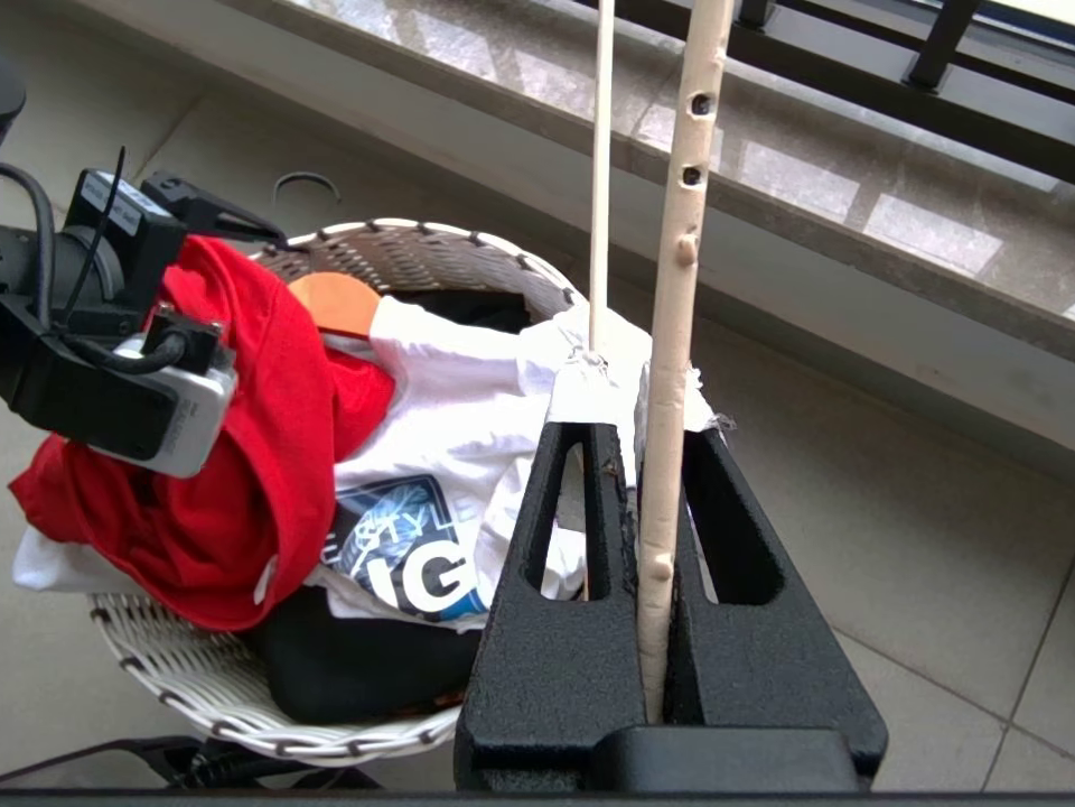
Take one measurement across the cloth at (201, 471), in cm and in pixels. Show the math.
True size ~ 17.7 cm
Edge pixels: (128, 574), (310, 320)
Size in the image = sqrt((310 - 128)**2 + (574 - 320)**2) = 312 px
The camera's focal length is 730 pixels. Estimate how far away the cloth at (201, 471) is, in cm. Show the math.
Depth = focal length * true size / size in the image = 730 * 17.7 / 312 = 41.4 cm
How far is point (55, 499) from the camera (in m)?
0.415
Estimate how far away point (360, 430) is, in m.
0.460
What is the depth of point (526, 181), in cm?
73.0
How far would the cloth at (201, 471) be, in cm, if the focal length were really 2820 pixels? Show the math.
Depth = focal length * true size / size in the image = 2820 * 17.7 / 312 = 160.0 cm
